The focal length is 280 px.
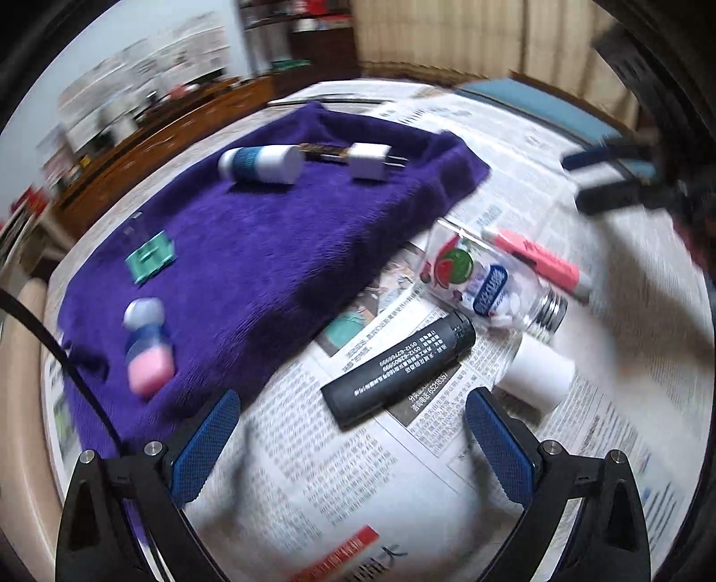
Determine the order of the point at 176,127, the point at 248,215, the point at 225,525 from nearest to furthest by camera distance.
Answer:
the point at 225,525 < the point at 248,215 < the point at 176,127

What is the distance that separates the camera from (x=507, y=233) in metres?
0.156

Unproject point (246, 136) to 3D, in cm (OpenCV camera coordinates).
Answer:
(-11.4, -18.7, 23.5)

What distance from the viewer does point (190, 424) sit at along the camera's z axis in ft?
0.258

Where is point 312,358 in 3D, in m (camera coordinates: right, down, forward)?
(-0.021, 0.024, 0.138)

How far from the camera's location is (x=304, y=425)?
0.120 m

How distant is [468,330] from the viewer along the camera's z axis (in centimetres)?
12.6

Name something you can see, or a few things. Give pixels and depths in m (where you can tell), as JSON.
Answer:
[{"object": "clear bottle", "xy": [487, 281]}, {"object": "white cap", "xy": [537, 378], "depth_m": 0.095}, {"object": "black stick", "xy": [398, 369], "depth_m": 0.119}]

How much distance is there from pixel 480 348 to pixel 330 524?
113 millimetres

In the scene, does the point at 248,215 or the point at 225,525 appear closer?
the point at 225,525

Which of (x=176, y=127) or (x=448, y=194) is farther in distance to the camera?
(x=176, y=127)

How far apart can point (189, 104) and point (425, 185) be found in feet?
6.659

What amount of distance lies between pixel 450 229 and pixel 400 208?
0.115ft

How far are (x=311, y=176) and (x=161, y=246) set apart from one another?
0.143 m

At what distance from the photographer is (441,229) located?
128mm

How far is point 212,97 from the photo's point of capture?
4.269 ft

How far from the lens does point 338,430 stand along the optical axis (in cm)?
11.8

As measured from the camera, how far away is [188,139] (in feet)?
4.493
